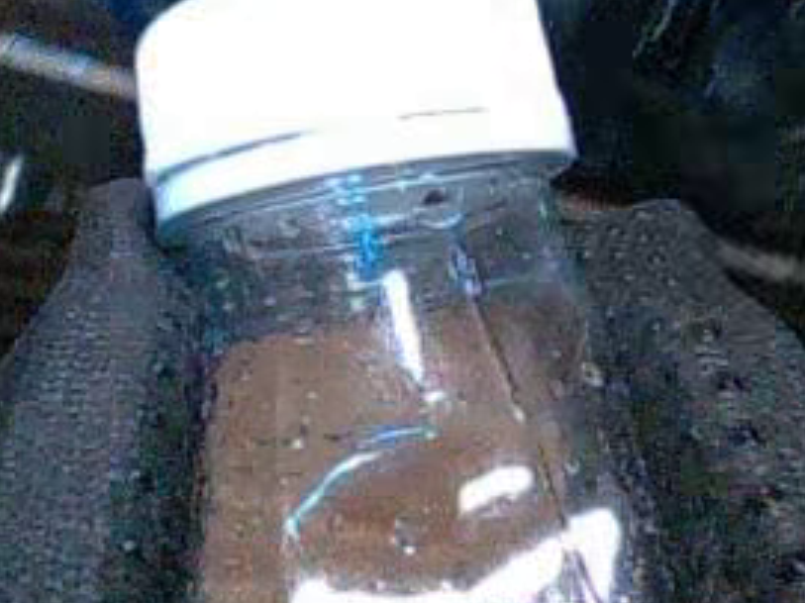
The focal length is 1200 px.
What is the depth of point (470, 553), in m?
0.08
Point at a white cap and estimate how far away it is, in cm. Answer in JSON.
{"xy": [390, 57], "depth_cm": 7.9}
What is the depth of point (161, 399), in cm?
7.5
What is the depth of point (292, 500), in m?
0.08
